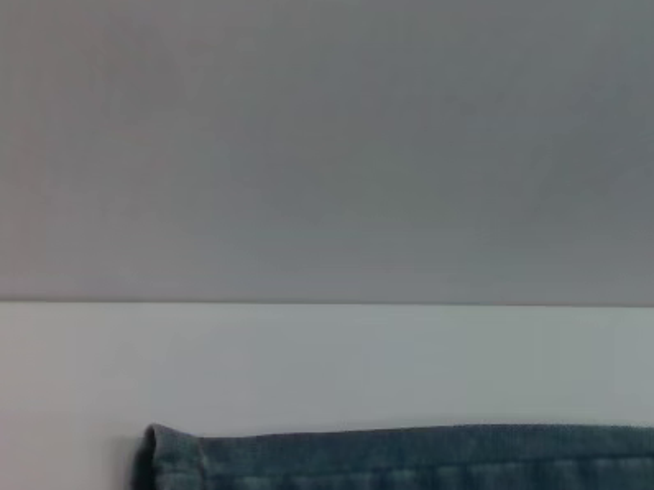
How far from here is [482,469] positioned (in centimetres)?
36.3

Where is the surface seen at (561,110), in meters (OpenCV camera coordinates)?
(0.081, -0.046, 0.343)

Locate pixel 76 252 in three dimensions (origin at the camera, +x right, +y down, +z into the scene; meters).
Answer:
(-0.086, 0.002, 0.347)

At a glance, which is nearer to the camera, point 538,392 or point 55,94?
point 55,94

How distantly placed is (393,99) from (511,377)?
0.150 m

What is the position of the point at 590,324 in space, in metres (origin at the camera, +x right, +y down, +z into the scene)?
(0.120, 0.036, 0.456)

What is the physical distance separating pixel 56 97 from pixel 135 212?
6.0cm

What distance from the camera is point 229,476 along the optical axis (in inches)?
13.01

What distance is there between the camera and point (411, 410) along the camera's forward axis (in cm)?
38.5

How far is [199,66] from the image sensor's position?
29.1cm

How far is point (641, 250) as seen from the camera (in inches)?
17.04

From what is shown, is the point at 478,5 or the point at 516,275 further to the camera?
the point at 516,275

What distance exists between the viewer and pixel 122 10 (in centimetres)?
26.9

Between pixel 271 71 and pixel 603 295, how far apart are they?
226 millimetres

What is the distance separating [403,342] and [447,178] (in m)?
0.081

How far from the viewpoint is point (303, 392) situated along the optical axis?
0.373 meters

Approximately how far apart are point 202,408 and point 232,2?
14.8 cm

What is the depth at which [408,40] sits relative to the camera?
0.301 meters

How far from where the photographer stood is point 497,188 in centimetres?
37.2

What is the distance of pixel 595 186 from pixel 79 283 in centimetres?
19.7
